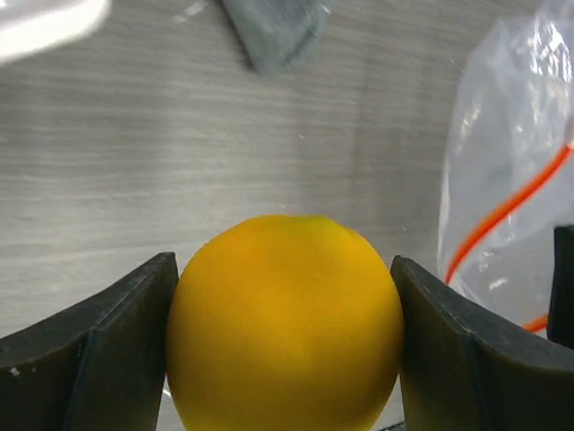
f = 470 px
**I want to know how far the food @ column 285, row 341 is from the camera.**
0.104 meters.

**Can you tell how much farther the camera is from the point at column 225, row 163 than from the point at column 21, row 151?**
0.066 meters.

**Estimate depth: the point at column 193, row 242.**
0.318 meters.

**Is the point at column 356, row 5 farther from the camera than the point at column 93, row 430? Yes or no?**
Yes.

**camera to the point at column 128, row 35 distance pls**
0.259 meters.

